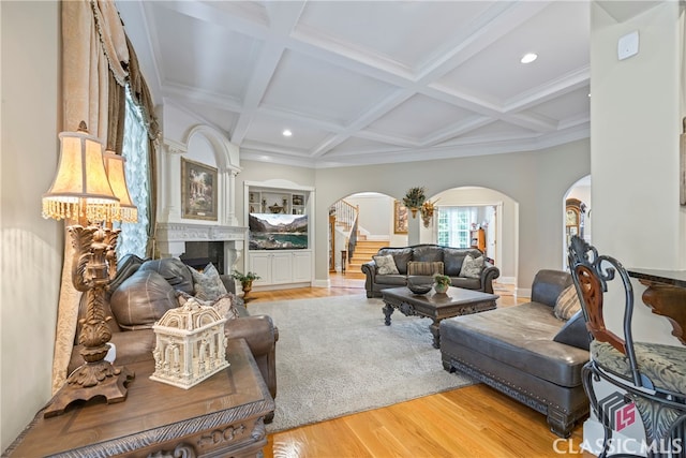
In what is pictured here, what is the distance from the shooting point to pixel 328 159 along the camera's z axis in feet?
22.7

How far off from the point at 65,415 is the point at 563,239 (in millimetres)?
6481

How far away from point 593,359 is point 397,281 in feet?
13.4

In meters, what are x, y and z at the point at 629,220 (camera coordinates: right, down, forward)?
(1.58, -0.05, 1.63)

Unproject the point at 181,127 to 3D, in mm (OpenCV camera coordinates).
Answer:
(-2315, -1461, 4238)

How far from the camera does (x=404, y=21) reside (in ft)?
8.46

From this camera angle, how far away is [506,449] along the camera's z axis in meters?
1.71

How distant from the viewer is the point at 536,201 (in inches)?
221

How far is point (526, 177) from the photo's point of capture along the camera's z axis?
569 centimetres

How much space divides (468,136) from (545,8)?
11.3ft

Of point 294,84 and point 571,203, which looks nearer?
point 294,84

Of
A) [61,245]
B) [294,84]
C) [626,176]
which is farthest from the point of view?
[294,84]

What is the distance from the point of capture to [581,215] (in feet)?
27.0

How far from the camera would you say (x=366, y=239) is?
459 inches

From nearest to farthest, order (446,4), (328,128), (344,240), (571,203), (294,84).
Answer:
(446,4), (294,84), (328,128), (571,203), (344,240)

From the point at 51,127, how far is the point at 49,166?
17 centimetres

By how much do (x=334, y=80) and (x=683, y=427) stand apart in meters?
3.78

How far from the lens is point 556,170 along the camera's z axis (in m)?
5.27

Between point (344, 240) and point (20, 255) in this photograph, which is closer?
point (20, 255)

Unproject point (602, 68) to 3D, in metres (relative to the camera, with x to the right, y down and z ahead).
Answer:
(1.53, -0.95, 1.74)

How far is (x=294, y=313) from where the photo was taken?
4.62m

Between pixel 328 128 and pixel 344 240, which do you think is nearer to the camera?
pixel 328 128

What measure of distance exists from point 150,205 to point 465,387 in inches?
144
